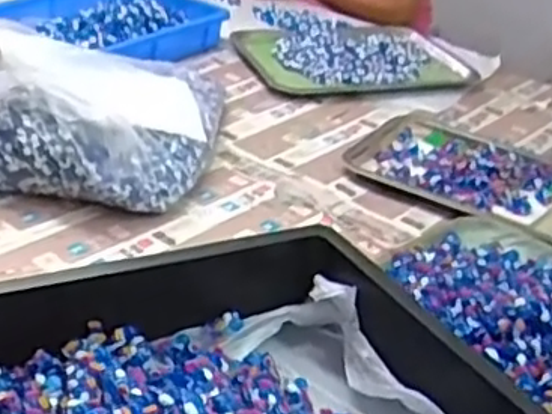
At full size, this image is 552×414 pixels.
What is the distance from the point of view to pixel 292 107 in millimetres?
1280

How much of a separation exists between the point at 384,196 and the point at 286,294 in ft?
1.123

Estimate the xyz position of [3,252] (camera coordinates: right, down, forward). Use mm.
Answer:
(-277, 46, 847)

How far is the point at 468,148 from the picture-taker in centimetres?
116.6

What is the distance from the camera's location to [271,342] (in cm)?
75.1

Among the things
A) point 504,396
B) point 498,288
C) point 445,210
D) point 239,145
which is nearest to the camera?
point 504,396

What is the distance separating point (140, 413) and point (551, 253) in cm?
54.5

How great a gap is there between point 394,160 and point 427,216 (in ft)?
0.431

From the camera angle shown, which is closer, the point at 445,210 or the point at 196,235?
the point at 196,235

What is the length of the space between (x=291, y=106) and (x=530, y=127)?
14.56 inches

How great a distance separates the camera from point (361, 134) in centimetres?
122.8

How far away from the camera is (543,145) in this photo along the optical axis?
1.261m

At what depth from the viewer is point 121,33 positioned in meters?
1.359

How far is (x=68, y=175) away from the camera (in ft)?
2.984

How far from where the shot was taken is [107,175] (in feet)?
2.959

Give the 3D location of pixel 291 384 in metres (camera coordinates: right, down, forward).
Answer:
(0.012, 0.147, 0.700)

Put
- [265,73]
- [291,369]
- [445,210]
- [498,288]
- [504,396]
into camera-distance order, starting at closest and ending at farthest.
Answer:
1. [504,396]
2. [291,369]
3. [498,288]
4. [445,210]
5. [265,73]

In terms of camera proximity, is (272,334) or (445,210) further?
(445,210)

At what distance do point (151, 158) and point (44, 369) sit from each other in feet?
1.177

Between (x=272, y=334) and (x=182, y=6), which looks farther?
(x=182, y=6)

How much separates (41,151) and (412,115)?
23.06 inches

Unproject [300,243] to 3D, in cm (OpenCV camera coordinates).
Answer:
(2.1, 3.3, 76.7)

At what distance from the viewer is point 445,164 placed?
1.113 m
